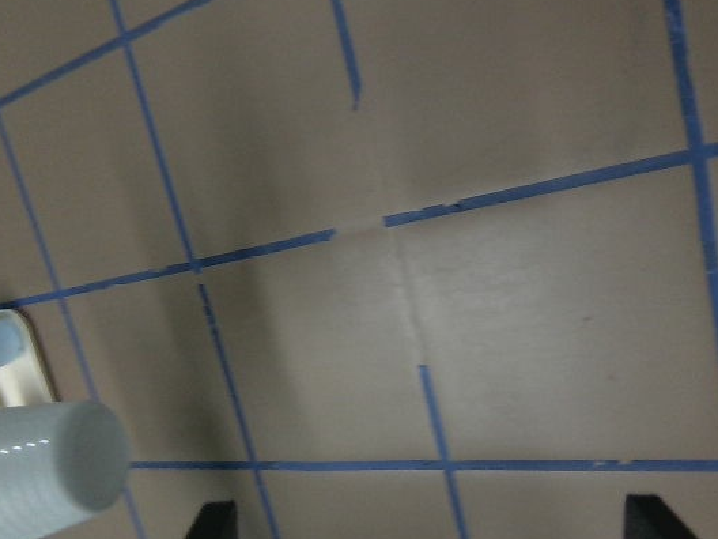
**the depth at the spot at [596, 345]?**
49.7cm.

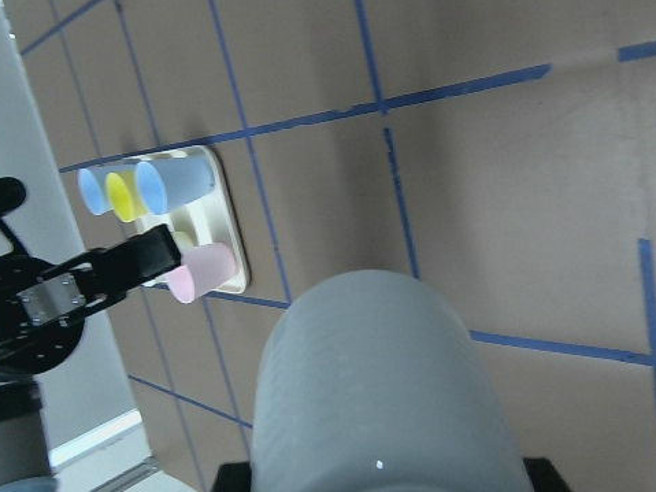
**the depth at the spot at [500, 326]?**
61.0cm.

